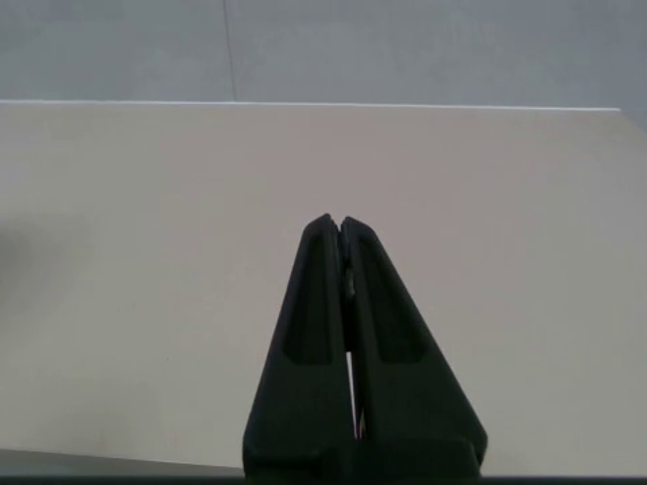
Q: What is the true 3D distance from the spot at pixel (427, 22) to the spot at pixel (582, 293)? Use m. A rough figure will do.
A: About 0.47 metres
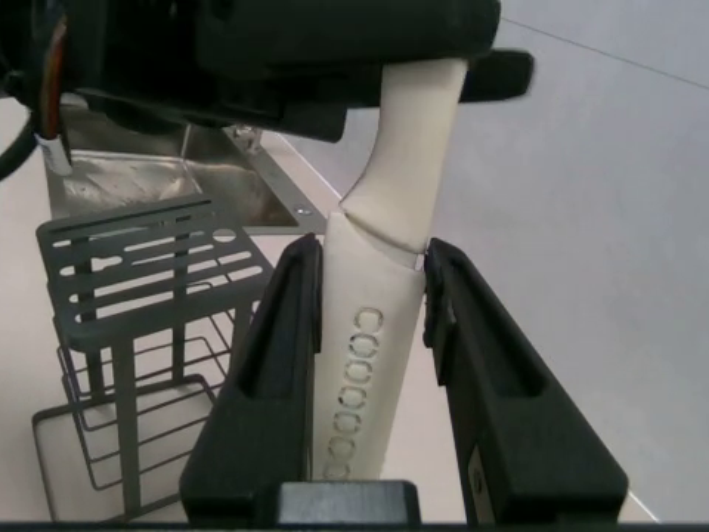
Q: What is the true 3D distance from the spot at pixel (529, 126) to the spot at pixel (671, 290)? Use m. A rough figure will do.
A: About 0.26 metres
